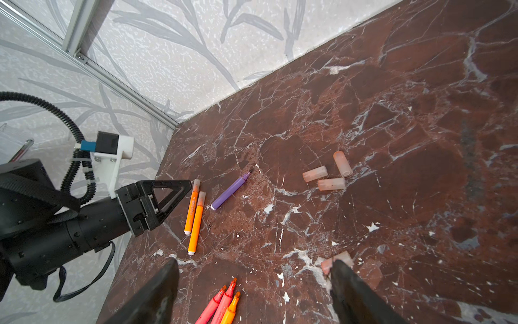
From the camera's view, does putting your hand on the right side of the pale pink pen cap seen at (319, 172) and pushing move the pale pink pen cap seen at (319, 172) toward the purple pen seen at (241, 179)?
yes
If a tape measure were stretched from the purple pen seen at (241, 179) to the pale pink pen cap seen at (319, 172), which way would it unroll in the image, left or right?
right
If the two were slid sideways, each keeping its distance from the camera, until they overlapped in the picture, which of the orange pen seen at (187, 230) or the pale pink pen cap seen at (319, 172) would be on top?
the pale pink pen cap
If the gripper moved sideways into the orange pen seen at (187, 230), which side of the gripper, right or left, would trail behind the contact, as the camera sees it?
right
